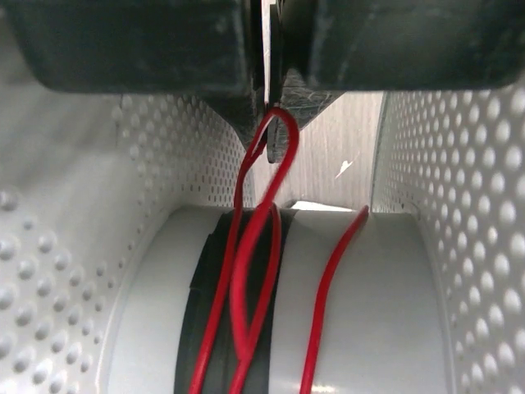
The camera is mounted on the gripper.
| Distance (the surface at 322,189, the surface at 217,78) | 0.350 metres |
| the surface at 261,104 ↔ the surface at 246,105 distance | 0.004 metres |
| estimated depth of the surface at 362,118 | 0.354 metres |
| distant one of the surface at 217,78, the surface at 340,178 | the surface at 340,178 |
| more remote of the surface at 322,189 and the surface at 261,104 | the surface at 322,189 |
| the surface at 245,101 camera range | 0.086 metres |
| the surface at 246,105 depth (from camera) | 0.089 metres |
